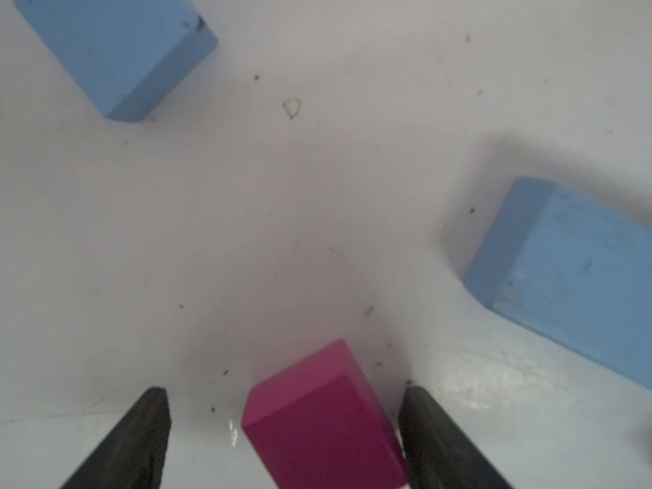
- If you crop this photo from the top edge downward, is the blue square block @ 115,11 the last of the two to be cut away, compared with the small magenta block @ 320,436?
= no
- Sweeping the small magenta block @ 320,436 farther from the blue square block @ 115,11: fingers go on which side of the small magenta block @ 320,436, left or right, in the camera view?
= left
- If a bug swapped left and right in a detector, which object would it wrongly call the left one, the blue square block @ 115,11 or the small magenta block @ 320,436?
= the small magenta block
